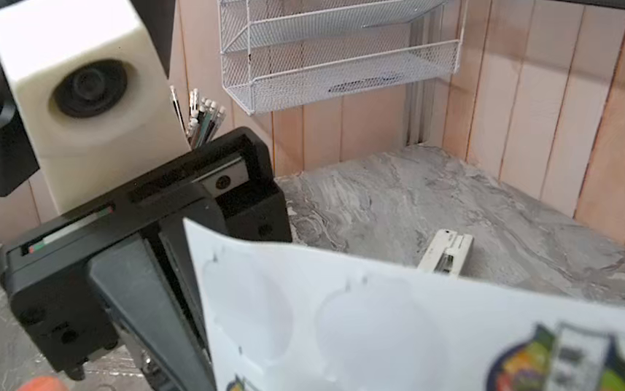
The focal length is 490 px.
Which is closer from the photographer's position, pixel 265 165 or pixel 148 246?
pixel 148 246

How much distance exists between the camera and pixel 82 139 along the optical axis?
0.11 m

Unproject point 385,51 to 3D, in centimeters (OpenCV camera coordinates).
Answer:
(9.7, -19.7, 74.2)

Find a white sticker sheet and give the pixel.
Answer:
(421,356)

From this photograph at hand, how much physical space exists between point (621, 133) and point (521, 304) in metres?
0.66

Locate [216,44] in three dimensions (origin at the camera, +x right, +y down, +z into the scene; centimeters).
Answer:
(-15.1, -21.2, 71.8)

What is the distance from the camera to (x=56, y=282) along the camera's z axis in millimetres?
155

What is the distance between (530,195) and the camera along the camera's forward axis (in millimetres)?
758

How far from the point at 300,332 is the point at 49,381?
33.8cm

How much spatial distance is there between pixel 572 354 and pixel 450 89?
83.1cm

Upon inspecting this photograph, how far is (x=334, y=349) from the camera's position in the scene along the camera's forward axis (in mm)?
87

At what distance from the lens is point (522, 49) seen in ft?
2.38

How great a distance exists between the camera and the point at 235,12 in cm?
65.9

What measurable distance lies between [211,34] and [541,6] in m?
0.44

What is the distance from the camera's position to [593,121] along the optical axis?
0.66 meters

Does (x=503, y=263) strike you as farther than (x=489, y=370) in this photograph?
Yes

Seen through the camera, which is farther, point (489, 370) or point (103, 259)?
point (103, 259)

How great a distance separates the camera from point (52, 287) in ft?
0.51
